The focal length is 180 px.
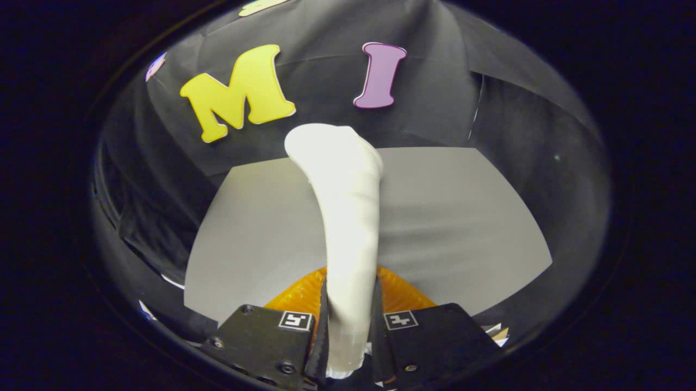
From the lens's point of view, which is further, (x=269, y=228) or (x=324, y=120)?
(x=324, y=120)

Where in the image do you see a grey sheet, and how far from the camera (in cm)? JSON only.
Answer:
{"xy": [463, 227], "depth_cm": 16.0}

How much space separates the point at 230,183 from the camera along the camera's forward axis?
0.284m

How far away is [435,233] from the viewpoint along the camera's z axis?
0.161 metres

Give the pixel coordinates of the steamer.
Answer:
(348, 216)

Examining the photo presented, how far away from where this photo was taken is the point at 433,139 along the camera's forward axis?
69.7cm

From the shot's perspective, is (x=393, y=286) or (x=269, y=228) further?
(x=269, y=228)

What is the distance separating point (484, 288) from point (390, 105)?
2.228ft

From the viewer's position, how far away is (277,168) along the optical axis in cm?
30.0

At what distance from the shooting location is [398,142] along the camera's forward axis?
2.311ft

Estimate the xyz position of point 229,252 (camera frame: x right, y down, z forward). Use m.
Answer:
(-0.154, 0.077, 0.167)

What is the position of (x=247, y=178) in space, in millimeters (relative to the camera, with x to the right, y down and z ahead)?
(-202, -43, 289)

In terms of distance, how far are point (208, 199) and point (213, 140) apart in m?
0.481

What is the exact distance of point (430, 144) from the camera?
2.359 feet

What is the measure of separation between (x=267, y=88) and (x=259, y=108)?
0.087 metres

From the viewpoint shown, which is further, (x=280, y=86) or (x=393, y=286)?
(x=280, y=86)

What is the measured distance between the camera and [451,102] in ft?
1.751

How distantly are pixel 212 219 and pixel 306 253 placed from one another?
7.59 inches

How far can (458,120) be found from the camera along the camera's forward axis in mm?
601
